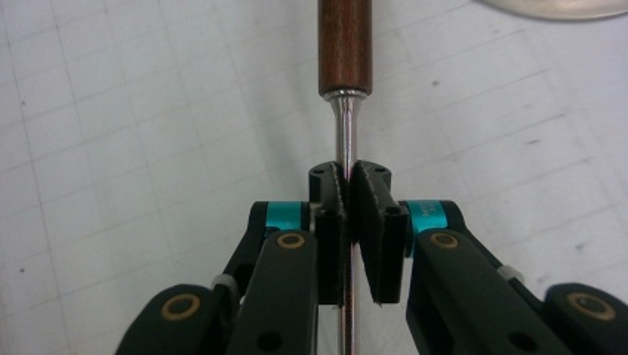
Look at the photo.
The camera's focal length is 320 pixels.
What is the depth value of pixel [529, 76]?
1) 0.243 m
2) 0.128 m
2
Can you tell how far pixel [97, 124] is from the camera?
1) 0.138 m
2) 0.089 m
1
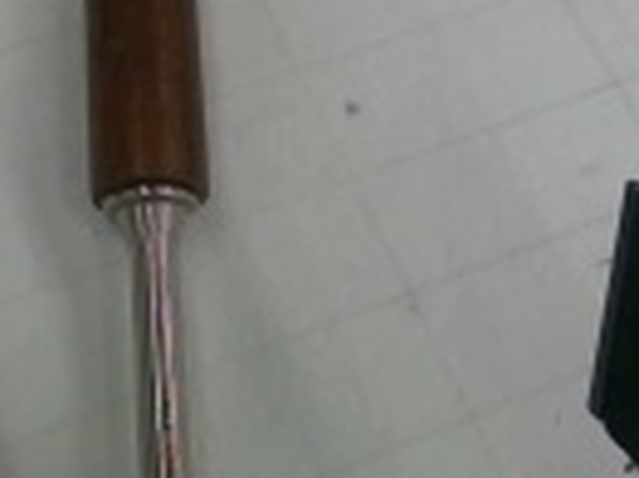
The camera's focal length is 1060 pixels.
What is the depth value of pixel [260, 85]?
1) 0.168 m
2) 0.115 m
1
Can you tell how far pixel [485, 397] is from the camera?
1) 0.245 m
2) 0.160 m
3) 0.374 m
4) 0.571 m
2
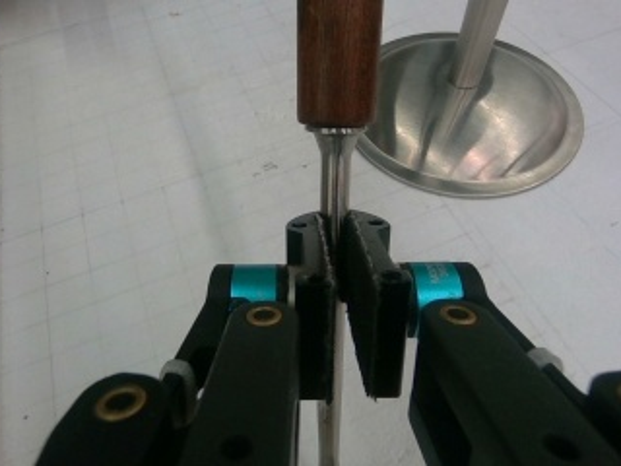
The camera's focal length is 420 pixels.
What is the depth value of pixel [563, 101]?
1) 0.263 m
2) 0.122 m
1
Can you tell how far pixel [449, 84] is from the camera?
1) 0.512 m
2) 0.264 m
2
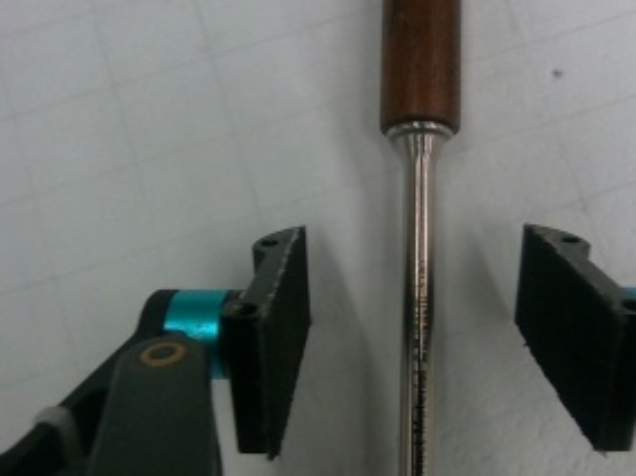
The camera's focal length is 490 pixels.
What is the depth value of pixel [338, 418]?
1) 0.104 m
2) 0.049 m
1
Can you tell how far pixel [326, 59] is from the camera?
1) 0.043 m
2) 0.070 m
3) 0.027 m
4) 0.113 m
4
